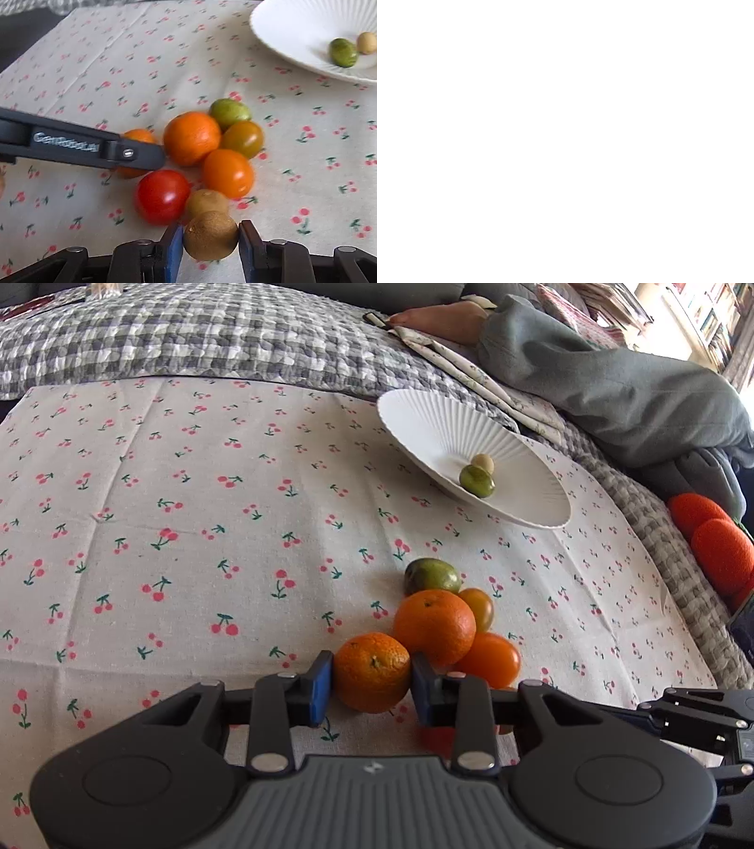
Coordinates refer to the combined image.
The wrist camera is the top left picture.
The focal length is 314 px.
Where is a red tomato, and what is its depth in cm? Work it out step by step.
Pixel: (162, 196)
Endpoints: (151, 224), (170, 169)
Apparent size = sqrt((170 - 151)^2 + (224 - 169)^2) = 58 px
Real size: about 3.9 cm
Distance from the camera = focal length * real size / apparent size = 314 * 3.9 / 58 = 21.1 cm
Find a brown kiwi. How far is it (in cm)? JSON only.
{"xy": [210, 235], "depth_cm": 12.9}
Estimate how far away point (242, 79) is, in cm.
30.7
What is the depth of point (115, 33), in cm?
43.4
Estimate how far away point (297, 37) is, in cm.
32.7
